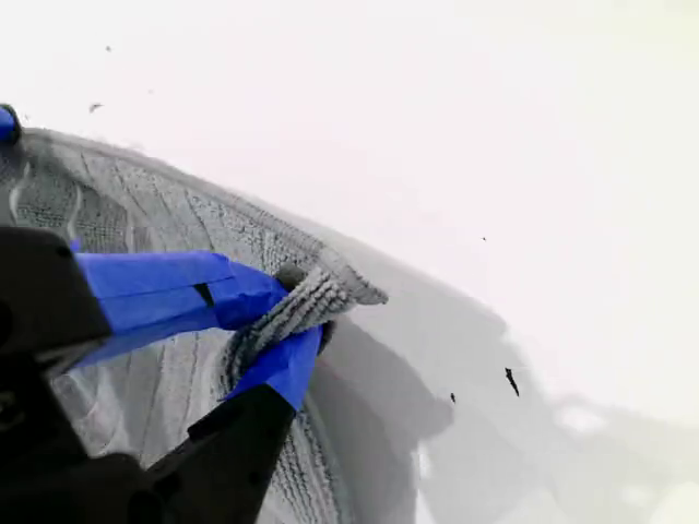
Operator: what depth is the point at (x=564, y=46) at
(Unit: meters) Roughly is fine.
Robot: 0.17 metres
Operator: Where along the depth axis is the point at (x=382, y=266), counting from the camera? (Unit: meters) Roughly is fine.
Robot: 0.18 metres
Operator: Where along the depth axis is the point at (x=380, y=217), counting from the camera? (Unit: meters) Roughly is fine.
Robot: 0.18 metres
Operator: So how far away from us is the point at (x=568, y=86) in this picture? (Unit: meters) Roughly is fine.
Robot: 0.17 metres
